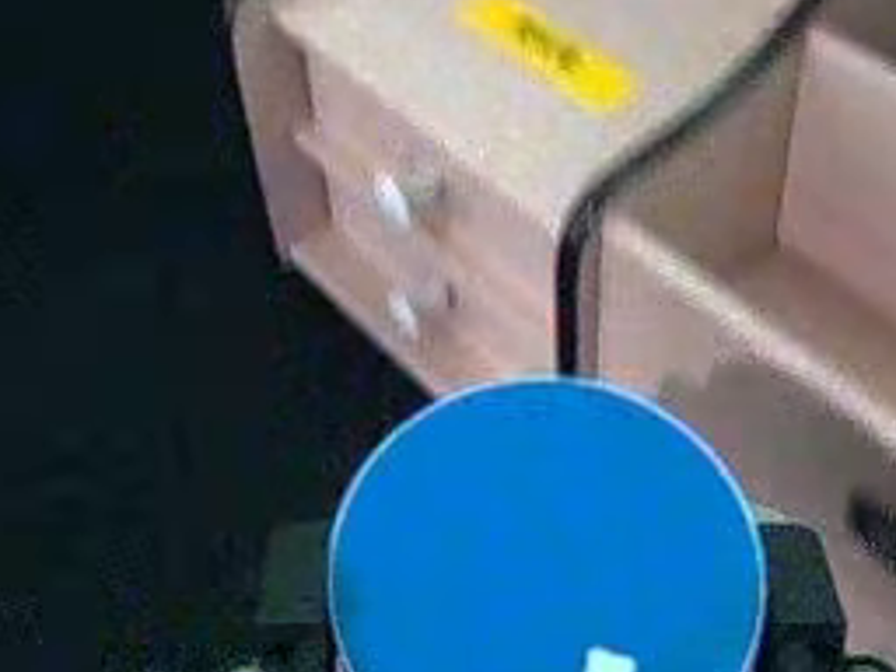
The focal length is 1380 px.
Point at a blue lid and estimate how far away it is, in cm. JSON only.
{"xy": [547, 551], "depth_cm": 14.8}
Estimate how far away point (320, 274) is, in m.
0.366
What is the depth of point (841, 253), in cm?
29.7
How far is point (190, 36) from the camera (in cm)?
45.6
